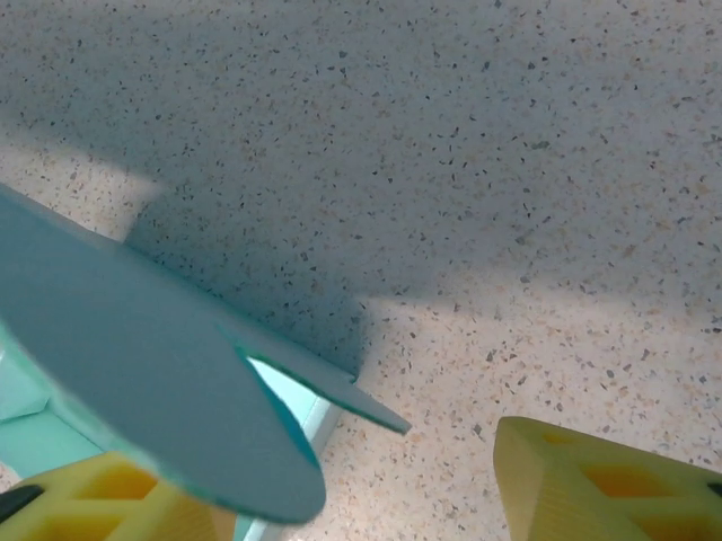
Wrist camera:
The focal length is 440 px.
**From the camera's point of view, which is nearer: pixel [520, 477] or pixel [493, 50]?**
pixel [520, 477]

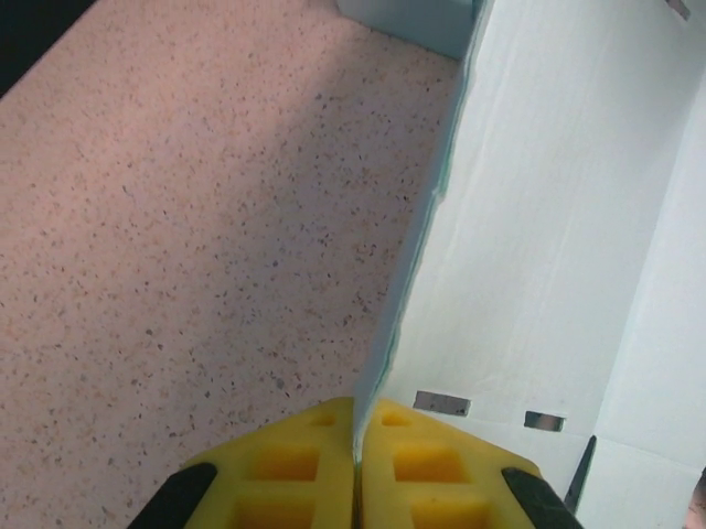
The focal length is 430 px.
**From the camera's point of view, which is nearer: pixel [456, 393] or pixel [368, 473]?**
pixel [368, 473]

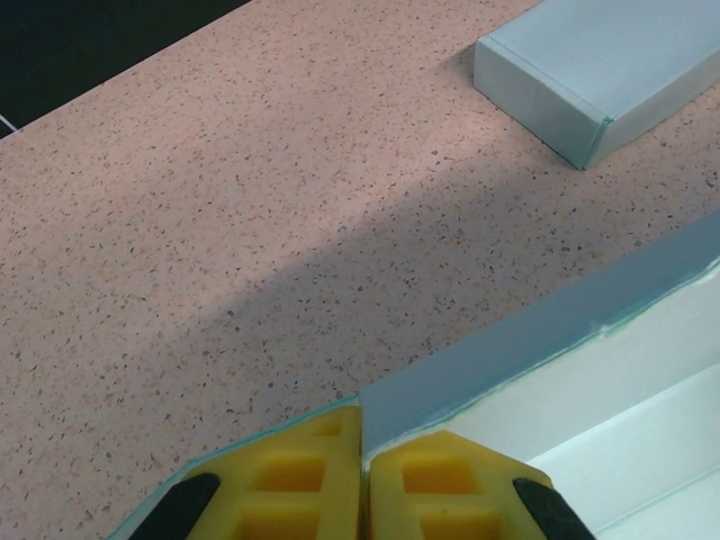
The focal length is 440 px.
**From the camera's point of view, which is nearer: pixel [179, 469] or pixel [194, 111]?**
pixel [179, 469]

